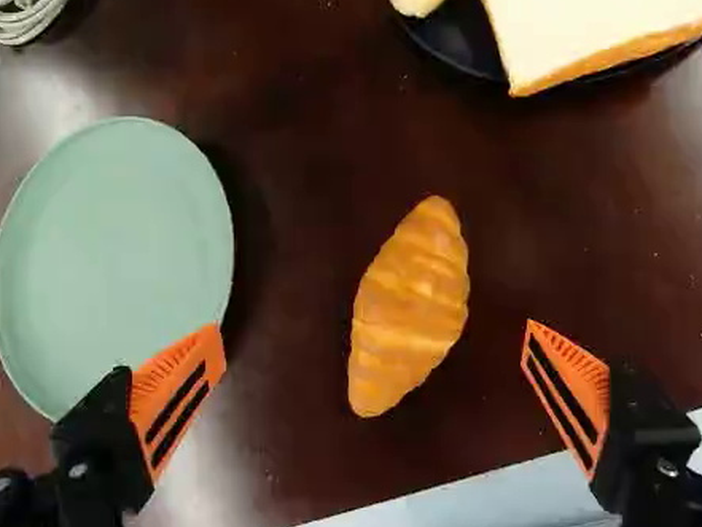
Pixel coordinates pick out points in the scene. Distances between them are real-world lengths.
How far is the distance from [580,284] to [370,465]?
18.0cm

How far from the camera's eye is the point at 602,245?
226mm

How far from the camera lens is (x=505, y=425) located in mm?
235

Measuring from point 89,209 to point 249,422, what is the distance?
235 millimetres

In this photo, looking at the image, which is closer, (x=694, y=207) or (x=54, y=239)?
(x=694, y=207)

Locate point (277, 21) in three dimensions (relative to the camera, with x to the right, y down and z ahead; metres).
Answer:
(-0.061, -0.204, 0.315)

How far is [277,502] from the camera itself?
0.276 m

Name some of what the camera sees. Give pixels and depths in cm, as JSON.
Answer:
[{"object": "green plate", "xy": [115, 266], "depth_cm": 33.4}, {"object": "croissant", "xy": [411, 306], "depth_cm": 21.4}, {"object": "desk", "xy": [323, 470], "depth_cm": 26.8}]

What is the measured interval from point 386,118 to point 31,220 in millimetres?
342

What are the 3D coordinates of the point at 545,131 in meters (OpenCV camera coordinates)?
(0.129, -0.088, 0.242)

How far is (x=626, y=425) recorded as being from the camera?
0.107m

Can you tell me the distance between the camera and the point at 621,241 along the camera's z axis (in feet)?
0.732

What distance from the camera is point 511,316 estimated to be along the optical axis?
239 mm

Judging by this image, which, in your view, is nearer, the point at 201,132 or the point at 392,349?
the point at 392,349

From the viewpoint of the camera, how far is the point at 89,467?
0.108m

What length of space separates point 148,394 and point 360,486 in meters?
0.181

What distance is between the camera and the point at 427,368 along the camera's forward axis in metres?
0.228

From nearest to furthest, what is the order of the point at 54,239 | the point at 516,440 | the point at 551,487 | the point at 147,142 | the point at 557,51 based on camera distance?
1. the point at 557,51
2. the point at 516,440
3. the point at 147,142
4. the point at 54,239
5. the point at 551,487
